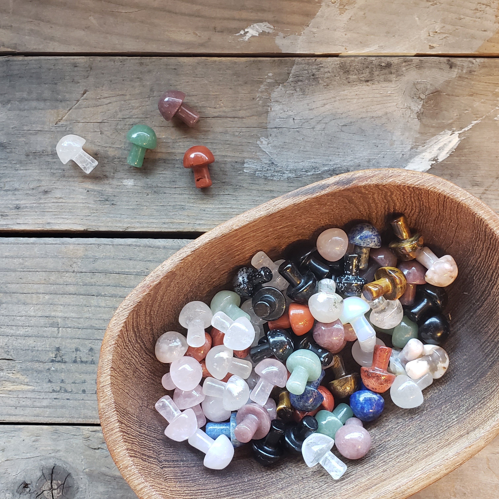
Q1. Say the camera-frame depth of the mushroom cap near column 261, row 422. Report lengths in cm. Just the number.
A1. 23.5

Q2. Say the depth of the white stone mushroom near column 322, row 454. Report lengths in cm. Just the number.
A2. 23.2

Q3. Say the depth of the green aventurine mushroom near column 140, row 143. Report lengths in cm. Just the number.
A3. 26.4

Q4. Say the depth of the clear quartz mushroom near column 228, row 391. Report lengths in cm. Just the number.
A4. 23.8

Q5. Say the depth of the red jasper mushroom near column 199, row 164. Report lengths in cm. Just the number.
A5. 26.2

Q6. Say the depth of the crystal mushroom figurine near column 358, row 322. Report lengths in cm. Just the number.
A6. 23.9

